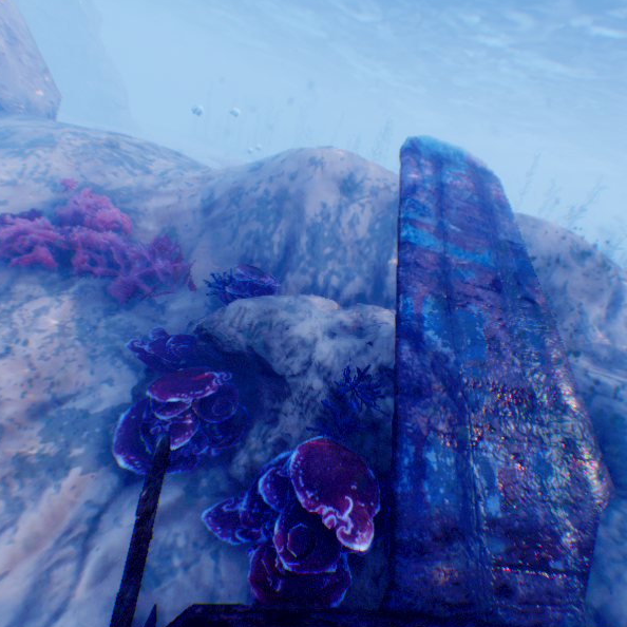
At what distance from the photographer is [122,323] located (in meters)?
5.89

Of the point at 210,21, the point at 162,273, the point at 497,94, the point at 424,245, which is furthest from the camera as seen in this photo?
the point at 210,21

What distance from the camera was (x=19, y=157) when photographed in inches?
308

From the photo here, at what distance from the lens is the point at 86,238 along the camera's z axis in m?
6.32

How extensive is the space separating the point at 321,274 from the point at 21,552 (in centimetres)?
556

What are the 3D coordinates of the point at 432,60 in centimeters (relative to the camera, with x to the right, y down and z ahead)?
(1016, -2153, 2877)

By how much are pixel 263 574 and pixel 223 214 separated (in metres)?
6.70

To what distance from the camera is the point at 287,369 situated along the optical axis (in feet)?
14.9

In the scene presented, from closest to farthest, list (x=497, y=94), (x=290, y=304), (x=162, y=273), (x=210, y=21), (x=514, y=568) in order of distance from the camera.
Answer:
(x=514, y=568), (x=290, y=304), (x=162, y=273), (x=497, y=94), (x=210, y=21)

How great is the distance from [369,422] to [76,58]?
43991mm

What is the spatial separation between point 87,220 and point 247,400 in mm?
4701

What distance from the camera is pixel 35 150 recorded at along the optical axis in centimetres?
810

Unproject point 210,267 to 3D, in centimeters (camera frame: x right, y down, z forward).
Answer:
(-211, -94, 703)

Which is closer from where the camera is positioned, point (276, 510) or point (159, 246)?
point (276, 510)

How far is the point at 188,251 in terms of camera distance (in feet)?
23.8

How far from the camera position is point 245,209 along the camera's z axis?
7503 millimetres

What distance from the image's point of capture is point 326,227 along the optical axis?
722 centimetres

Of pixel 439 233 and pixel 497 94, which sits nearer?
pixel 439 233

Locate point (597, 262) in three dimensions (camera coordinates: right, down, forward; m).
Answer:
(6.07, -1.09, 7.03)

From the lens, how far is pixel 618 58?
63.1ft

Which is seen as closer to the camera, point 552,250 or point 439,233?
point 439,233

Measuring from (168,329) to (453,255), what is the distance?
484cm

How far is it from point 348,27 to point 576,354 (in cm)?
3233
